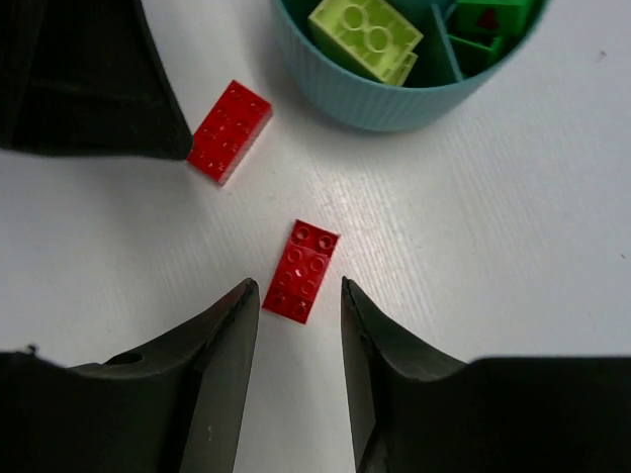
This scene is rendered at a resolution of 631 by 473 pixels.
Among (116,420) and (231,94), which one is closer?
(116,420)

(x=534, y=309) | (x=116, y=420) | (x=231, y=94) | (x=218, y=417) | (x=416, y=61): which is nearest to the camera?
(x=116, y=420)

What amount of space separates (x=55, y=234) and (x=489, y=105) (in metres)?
0.325

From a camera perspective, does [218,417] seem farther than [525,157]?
No

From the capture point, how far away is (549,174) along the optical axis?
29.1 centimetres

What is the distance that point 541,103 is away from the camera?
11.54 inches

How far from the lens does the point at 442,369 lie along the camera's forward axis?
0.231 ft

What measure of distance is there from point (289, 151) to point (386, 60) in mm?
104

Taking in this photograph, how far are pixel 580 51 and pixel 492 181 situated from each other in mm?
121

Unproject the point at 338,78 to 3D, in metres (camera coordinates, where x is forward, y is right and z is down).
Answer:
(0.201, 0.011, -0.080)

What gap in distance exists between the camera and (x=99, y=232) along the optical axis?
0.902 feet

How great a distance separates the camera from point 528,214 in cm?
28.8

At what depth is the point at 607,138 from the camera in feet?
0.963

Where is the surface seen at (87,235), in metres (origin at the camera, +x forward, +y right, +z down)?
(0.275, -0.159, 0.000)

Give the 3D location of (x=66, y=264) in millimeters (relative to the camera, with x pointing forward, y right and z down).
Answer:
(273, -173, 19)

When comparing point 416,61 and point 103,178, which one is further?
point 103,178

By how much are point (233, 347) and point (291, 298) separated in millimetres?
158

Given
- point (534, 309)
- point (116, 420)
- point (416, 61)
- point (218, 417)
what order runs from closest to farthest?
1. point (116, 420)
2. point (218, 417)
3. point (416, 61)
4. point (534, 309)

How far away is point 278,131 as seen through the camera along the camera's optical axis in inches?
11.19

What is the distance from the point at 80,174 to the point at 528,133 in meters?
0.324

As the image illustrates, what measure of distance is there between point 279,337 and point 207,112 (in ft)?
0.547

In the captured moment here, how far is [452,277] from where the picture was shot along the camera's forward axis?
28.3cm

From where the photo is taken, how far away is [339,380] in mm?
276
